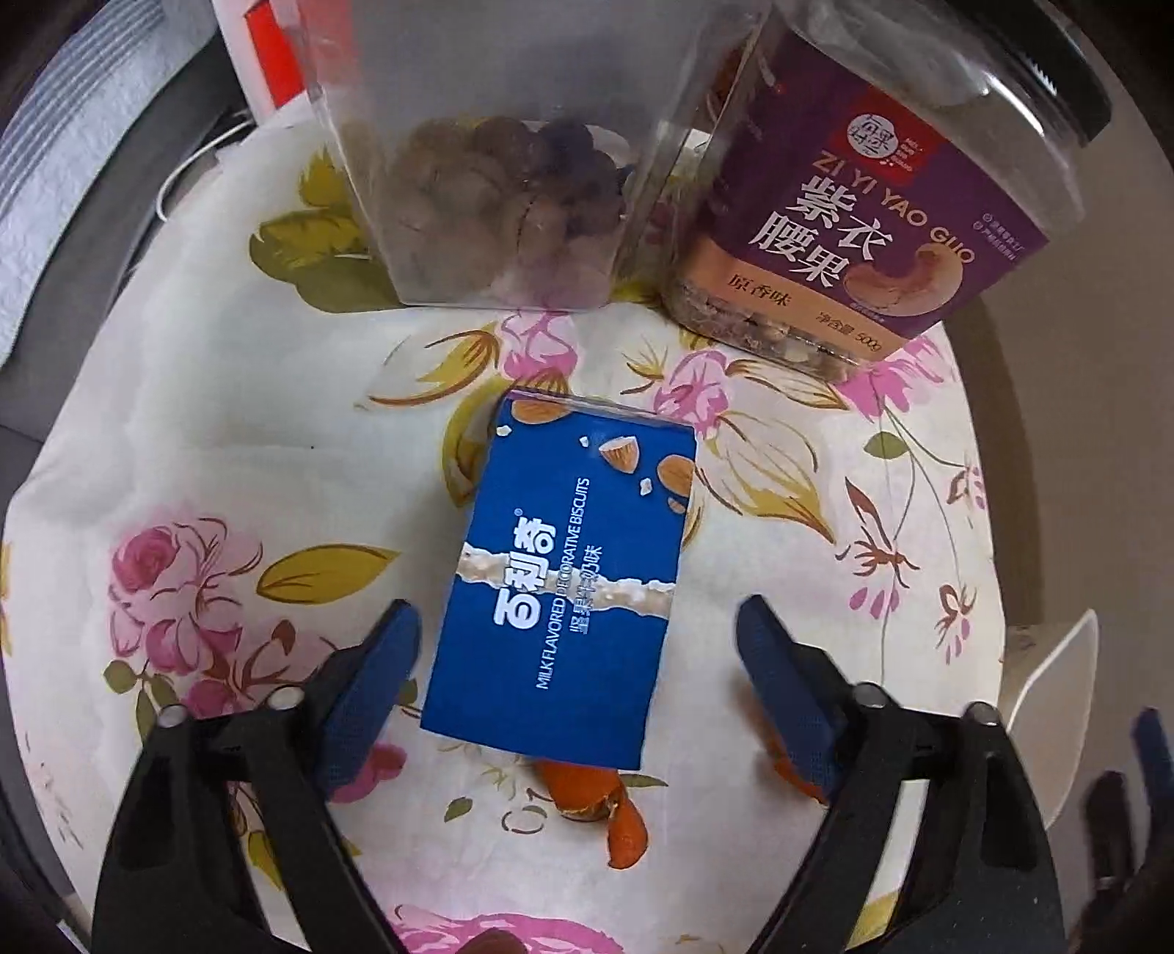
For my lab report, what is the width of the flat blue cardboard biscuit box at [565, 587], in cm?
I'd say 5.3 cm.
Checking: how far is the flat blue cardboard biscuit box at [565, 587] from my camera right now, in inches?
About 4.2 in from the camera.
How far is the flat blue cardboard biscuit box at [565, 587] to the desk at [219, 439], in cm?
I get 14.2 cm.
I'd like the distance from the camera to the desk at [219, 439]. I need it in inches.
Close to 5.2 in.
